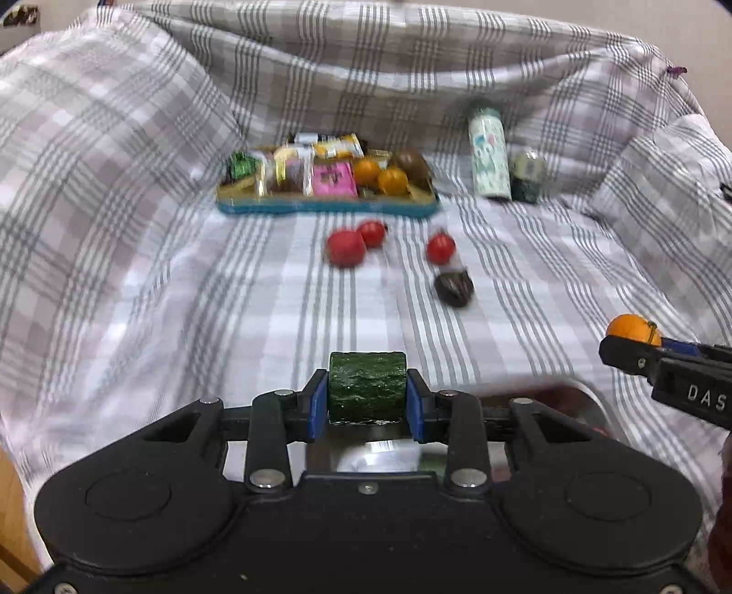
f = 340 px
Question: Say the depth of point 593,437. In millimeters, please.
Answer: 67 mm

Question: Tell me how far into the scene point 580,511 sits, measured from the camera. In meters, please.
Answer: 0.044 m

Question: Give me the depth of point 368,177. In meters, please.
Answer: 0.419 m

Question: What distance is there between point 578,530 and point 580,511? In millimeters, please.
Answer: 5 mm

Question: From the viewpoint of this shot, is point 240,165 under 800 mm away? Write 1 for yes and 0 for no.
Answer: 1

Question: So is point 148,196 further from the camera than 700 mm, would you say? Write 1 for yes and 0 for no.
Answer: 0

